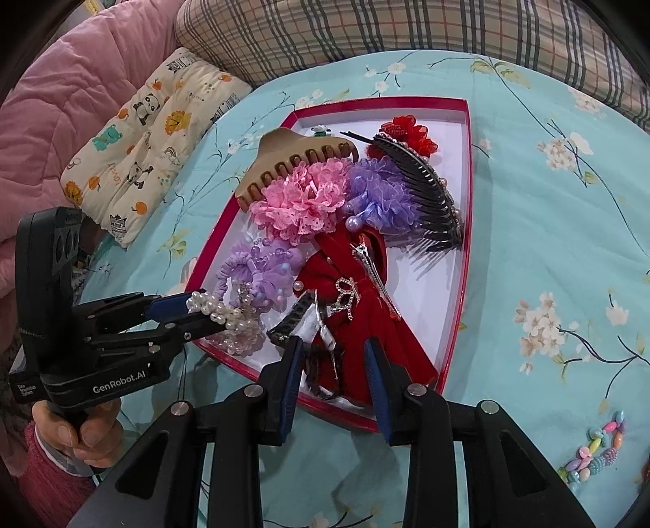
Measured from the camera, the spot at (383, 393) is 7.9 centimeters away.
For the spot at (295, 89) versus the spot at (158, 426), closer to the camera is the spot at (158, 426).
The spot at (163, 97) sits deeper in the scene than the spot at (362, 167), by 16.8 centimeters.
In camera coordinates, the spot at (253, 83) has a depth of 41.9 centimeters.
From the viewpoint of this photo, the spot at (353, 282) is 15.3 centimeters away.
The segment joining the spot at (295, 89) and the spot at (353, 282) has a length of 35.1 centimeters.
